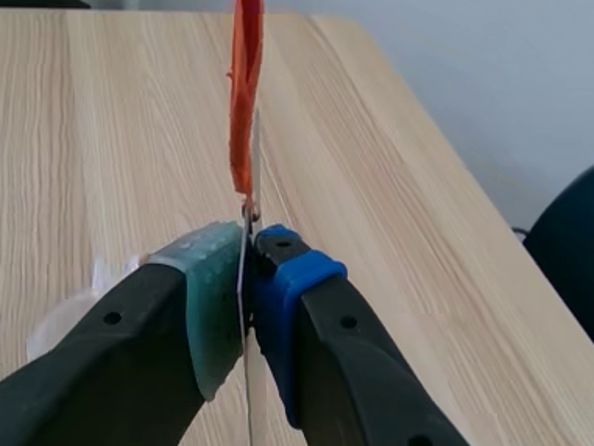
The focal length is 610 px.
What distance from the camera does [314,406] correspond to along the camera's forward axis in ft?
0.304

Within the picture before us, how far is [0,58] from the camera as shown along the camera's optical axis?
0.667 metres

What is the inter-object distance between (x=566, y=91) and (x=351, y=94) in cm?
41.0

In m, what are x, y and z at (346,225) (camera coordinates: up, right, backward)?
(-0.002, 0.047, -0.574)

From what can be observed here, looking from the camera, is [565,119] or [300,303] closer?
[300,303]

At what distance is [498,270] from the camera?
0.563 m

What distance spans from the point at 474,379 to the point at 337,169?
0.257m

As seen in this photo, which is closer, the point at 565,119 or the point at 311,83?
the point at 311,83

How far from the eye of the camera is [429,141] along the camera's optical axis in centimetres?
69.6

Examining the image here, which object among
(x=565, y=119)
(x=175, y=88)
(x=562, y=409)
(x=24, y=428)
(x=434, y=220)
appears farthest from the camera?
(x=565, y=119)

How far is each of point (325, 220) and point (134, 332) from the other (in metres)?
0.491

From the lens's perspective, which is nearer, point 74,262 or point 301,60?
point 74,262

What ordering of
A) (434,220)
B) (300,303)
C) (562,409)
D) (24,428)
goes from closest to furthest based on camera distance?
1. (24,428)
2. (300,303)
3. (562,409)
4. (434,220)

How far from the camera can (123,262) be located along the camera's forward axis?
50.0 centimetres

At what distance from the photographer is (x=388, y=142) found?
0.680 m

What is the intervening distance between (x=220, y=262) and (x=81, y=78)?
2.031 feet

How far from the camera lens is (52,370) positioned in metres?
0.075

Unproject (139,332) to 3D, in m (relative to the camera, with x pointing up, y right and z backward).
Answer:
(-0.015, -0.022, -0.085)

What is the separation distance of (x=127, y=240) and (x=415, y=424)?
0.474 m

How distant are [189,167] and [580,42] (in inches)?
25.13

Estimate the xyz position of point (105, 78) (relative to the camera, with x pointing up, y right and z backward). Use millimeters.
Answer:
(158, -210, -674)

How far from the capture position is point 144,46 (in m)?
0.734

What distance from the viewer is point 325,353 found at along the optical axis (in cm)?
8.4
